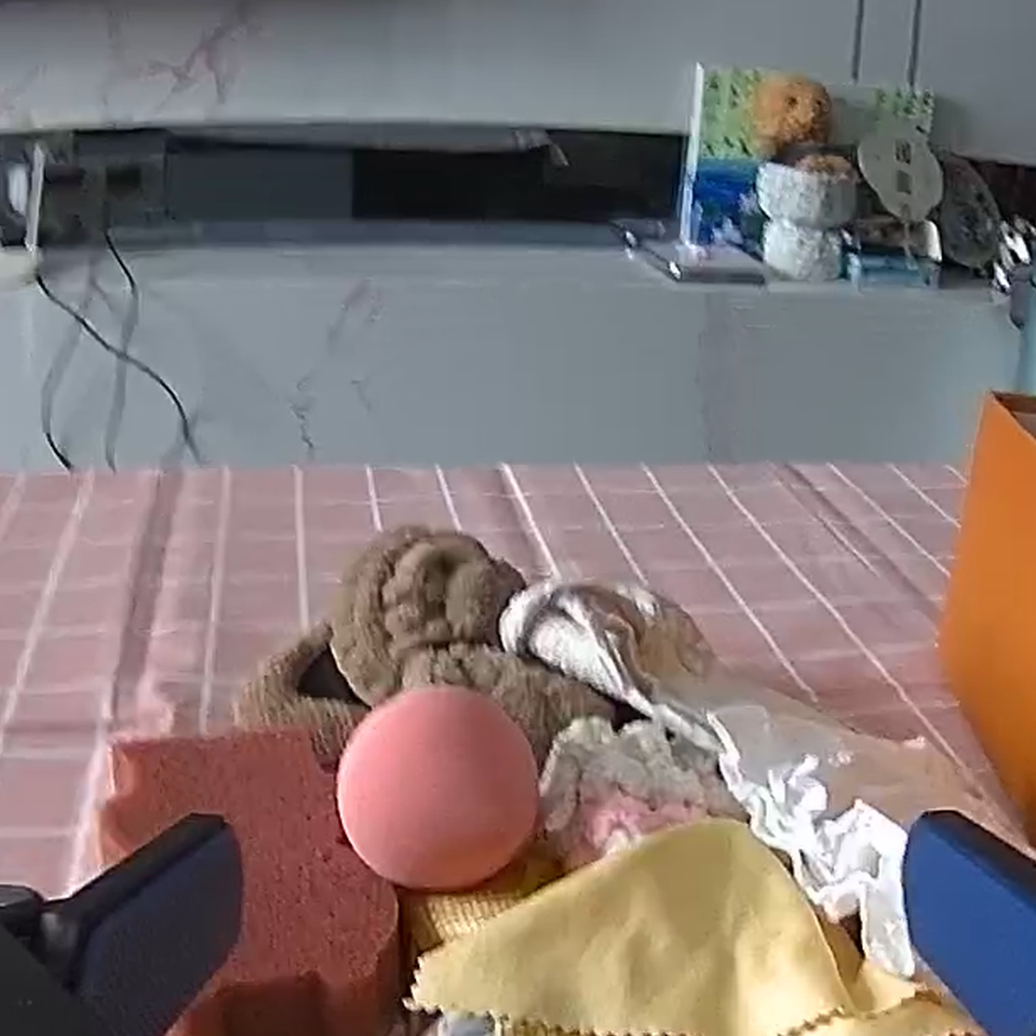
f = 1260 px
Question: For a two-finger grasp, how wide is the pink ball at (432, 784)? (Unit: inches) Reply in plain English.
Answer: The pink ball at (432, 784) has a width of 2.0 inches.

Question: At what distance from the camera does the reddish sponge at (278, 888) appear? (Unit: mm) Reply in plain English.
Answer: The reddish sponge at (278, 888) appears at a camera distance of 308 millimeters.

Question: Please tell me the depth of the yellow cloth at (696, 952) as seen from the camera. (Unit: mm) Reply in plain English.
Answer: The yellow cloth at (696, 952) sits 279 millimeters from the camera.

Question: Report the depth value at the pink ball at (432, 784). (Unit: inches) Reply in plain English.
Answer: The range from the camera to the pink ball at (432, 784) is 12.0 inches.

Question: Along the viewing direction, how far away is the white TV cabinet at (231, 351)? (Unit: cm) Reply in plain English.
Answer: The white TV cabinet at (231, 351) appears at a camera distance of 158.6 centimeters.

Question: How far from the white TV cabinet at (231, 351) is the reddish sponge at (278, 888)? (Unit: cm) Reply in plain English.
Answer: The Euclidean distance from the reddish sponge at (278, 888) to the white TV cabinet at (231, 351) measures 137.0 centimeters.

